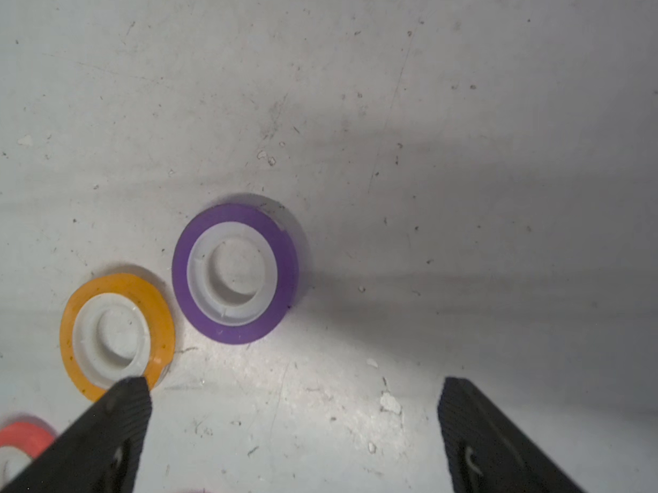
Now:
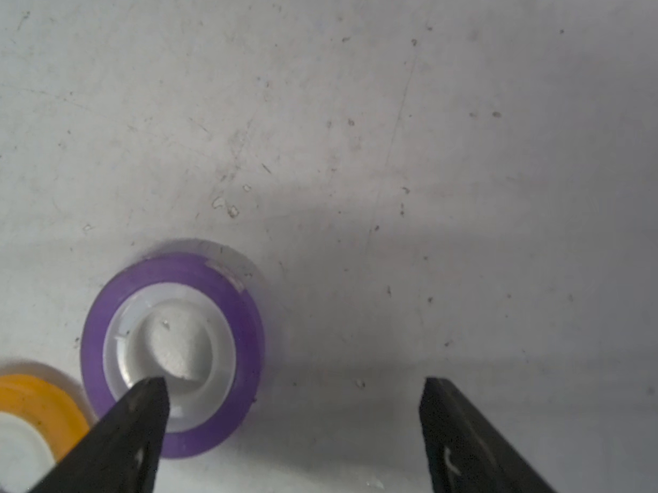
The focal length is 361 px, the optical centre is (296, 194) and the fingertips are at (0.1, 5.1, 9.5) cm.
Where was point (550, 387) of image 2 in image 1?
[510, 297]
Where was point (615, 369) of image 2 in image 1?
[565, 285]
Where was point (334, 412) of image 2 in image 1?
[343, 312]
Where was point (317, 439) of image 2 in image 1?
[329, 328]
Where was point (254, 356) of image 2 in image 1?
[290, 277]
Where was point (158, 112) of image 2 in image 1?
[221, 90]
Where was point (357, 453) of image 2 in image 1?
[358, 341]
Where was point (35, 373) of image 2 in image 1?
[135, 272]
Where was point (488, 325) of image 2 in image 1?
[461, 248]
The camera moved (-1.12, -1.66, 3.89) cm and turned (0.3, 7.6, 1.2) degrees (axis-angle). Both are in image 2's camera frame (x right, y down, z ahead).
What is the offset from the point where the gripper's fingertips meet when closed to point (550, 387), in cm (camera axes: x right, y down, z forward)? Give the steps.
Match in image 1: (510, 297)
Lens distortion: small
With the camera's turn undone = (510, 297) rotated by (-0.3, -7.6, -1.2) degrees = (452, 288)
Shift in y = 288 - 387 = -99 px
Pixels from centre = 288 - 194 = 94 px
Depth = (focal length * move down - pixels from centre * move ahead) / shift = (361 * (-1.66) - 94 * 3.89) / (-99) = (-599.26 - 365.66) / (-99) = -964.92 / (-99) = 9.7 cm
Right of the camera ≈ 6.9 cm
Down from the camera ≈ 4.9 cm
Offset = (right, down, depth) - fingertips = (6.9, 4.9, 9.7) - (0.1, 5.1, 9.5) = (6.8, -0.2, 0.2) cm
If I closed now, would that point be between the fingertips? no
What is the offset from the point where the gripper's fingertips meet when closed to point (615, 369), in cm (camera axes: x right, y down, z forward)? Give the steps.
Match in image 1: (565, 285)
Lens distortion: small
With the camera's turn undone = (565, 285) rotated by (-0.3, -7.6, -1.2) degrees = (499, 275)
Shift in x = 499 - 615 = -116 px
Pixels from centre = 499 - 296 = 203 px
Depth = (focal length * move right - pixels from centre * move ahead) / shift = (361 * (-1.12) - 203 * 3.89) / (-116) = (-404.32 - 789.67) / (-116) = -1193.99 / (-116) = 10.3 cm
Right of the camera ≈ 9.2 cm
Down from the camera ≈ 4.7 cm
Offset = (right, down, depth) - fingertips = (9.2, 4.7, 10.3) - (0.1, 5.1, 9.5) = (9.1, -0.4, 0.8) cm
If I closed now, would that point be between the fingertips? no
